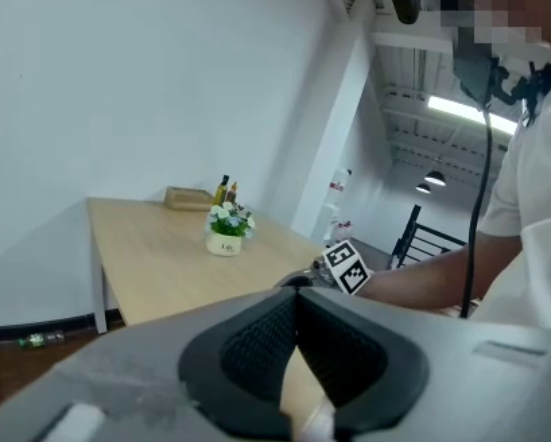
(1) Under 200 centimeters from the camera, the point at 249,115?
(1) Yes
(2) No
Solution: 1
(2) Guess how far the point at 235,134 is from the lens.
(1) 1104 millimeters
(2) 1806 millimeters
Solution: 1
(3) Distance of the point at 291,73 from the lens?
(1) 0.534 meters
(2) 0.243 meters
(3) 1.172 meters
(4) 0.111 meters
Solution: 3
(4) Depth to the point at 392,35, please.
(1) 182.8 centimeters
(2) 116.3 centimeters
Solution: 2
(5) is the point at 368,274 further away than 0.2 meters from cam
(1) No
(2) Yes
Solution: 2
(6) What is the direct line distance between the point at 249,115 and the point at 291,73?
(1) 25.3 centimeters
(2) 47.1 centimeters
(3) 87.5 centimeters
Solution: 2
